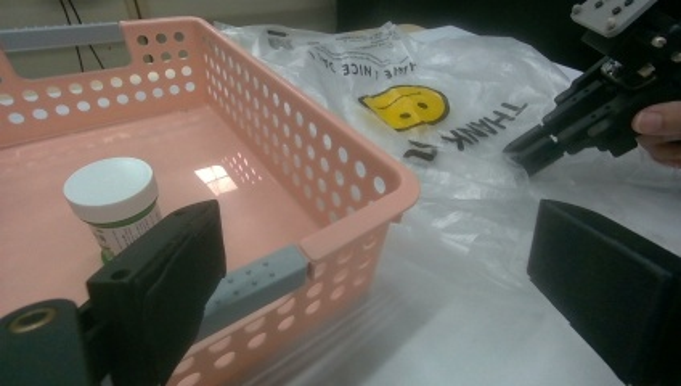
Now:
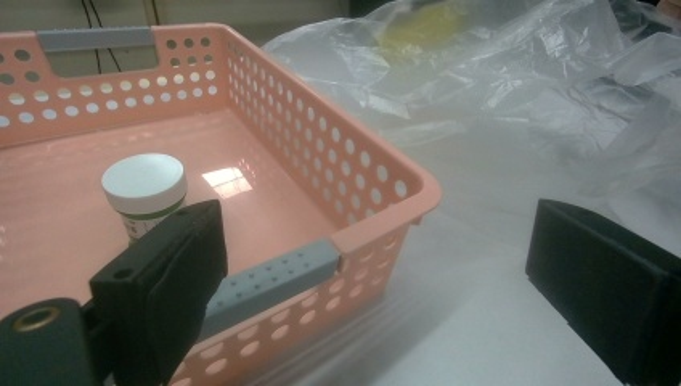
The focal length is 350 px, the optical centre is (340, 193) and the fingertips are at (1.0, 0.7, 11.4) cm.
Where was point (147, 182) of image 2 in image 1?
[112, 189]
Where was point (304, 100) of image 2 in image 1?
[280, 95]
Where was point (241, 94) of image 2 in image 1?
[219, 89]
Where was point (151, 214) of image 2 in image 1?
[119, 222]
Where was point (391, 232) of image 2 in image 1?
[368, 232]
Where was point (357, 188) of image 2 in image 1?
[337, 185]
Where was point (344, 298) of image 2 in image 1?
[325, 301]
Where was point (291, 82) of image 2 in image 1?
[266, 76]
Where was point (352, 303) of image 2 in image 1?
[335, 305]
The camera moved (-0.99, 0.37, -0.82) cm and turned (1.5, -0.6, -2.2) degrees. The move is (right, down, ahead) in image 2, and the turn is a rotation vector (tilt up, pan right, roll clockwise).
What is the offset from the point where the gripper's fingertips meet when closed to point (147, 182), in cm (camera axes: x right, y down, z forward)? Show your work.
Same point in image 1: (112, 189)
Lens distortion: small
Corrected for the turn = (112, 189) rotated by (-1.5, 0.6, 2.2) degrees = (117, 190)
Shift in x = 117 − 147 = -30 px
Pixels from centre = 117 − 340 = -223 px
Depth = (focal length × move right − pixels from centre × move ahead) ÷ shift = (350 × (-0.99) − (-223) × (-0.82)) ÷ (-30) = (-346.5 − 182.86) ÷ (-30) = -529.36 ÷ (-30) = 17.6 cm
Right of the camera = (x − centre x) × depth ÷ focal length = (147 − 340) × 17.6 ÷ 350 = -9.7 cm
Down from the camera = (y − centre y) × depth ÷ focal length = (182 − 193) × 17.6 ÷ 350 = -0.6 cm
Offset = (right, down, depth) − fingertips = (-9.7, -0.6, 17.6) − (1.0, 0.7, 11.4) = (-10.7, -1.3, 6.2) cm
Would closing now pinch that exact spot? no
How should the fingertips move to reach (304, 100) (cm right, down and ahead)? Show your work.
Same point in image 1: (280, 95)
Lens distortion: small
Corrected for the turn = (280, 95) rotated by (-1.5, 0.6, 2.2) degrees = (288, 103)
Shift in x = 288 − 304 = -16 px
Pixels from centre = 288 − 340 = -52 px
Depth = (focal length × move right − pixels from centre × move ahead) ÷ shift = (350 × (-0.99) − (-52) × (-0.82)) ÷ (-16) = (-346.5 − 42.64) ÷ (-16) = -389.14 ÷ (-16) = 24.3 cm
Right of the camera = (x − centre x) × depth ÷ focal length = (304 − 340) × 24.3 ÷ 350 = -2.5 cm
Down from the camera = (y − centre y) × depth ÷ focal length = (100 − 193) × 24.3 ÷ 350 = -6.5 cm
Offset = (right, down, depth) − fingertips = (-2.5, -6.5, 24.3) − (1.0, 0.7, 11.4) = (-3.5, -7.2, 12.9) cm
Would closing now pinch that exact spot? no
